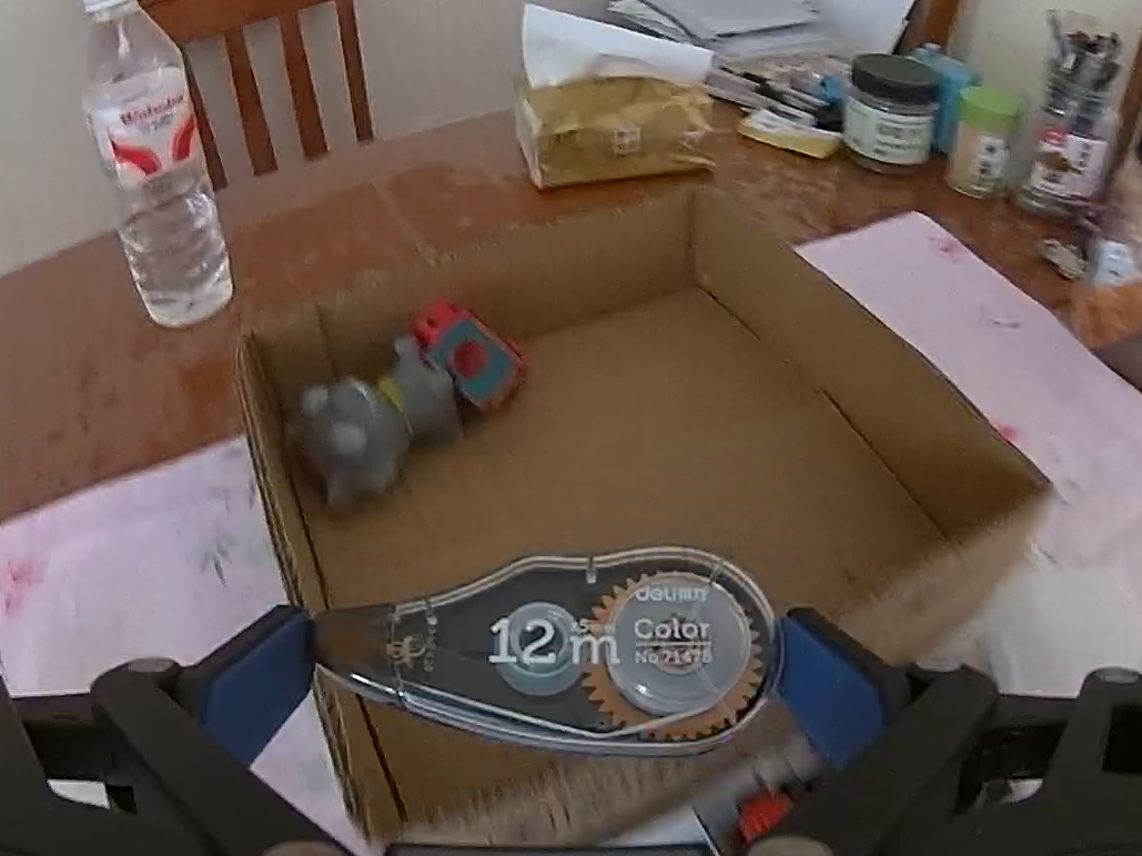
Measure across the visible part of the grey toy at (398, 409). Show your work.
Actual span ≈ 6.9 cm
Edges: (308, 460), (451, 380)
Apparent span = √((451 - 308)² + (460 - 380)²) = 164 px
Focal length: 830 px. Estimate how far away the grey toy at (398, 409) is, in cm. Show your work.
Depth = focal length · actual span / apparent span = 830 · 6.9 / 164 = 34.9 cm
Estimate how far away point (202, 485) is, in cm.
37.1
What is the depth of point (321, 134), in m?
1.17
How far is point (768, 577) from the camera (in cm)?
30.9
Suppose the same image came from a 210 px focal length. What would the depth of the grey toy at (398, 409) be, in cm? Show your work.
Depth = focal length · actual span / apparent span = 210 · 6.9 / 164 = 8.8 cm
